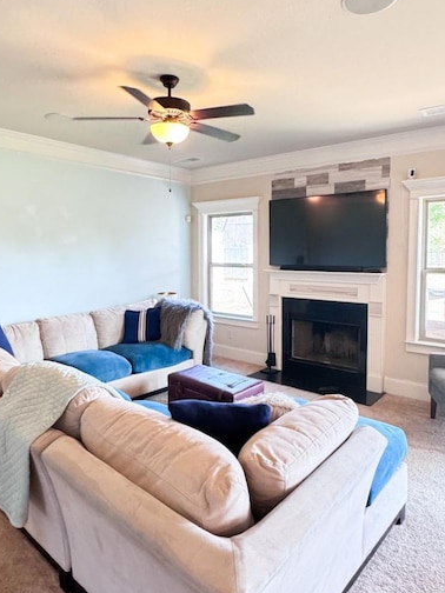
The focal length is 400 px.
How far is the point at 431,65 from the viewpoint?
2425 mm

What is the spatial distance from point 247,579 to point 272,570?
10 cm

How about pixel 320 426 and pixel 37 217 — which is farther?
pixel 37 217

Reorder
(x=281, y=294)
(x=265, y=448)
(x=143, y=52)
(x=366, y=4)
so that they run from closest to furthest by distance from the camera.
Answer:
(x=265, y=448)
(x=366, y=4)
(x=143, y=52)
(x=281, y=294)

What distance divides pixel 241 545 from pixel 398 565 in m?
1.41

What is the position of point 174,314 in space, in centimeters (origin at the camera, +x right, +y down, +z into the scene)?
(-54, 19, 456)

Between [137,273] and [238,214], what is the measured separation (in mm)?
1613

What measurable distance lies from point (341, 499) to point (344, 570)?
1.60 ft

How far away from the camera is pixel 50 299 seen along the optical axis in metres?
4.43

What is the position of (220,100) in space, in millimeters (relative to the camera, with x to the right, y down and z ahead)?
(-11, -1550, 3056)

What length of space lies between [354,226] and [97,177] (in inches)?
119

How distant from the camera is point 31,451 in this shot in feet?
5.43

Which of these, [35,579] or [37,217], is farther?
[37,217]

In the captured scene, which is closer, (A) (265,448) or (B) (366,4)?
(A) (265,448)

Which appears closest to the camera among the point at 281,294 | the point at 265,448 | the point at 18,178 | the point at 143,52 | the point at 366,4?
the point at 265,448

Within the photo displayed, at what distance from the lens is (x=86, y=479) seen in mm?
1372

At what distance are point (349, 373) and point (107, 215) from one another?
134 inches

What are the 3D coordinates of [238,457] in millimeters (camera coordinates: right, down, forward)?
(60, 578, 1482)

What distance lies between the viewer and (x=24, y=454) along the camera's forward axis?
1690 mm

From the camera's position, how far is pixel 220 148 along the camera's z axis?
14.6ft

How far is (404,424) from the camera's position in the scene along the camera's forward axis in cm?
356

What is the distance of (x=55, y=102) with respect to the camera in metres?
3.08

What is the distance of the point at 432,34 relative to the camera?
206 centimetres
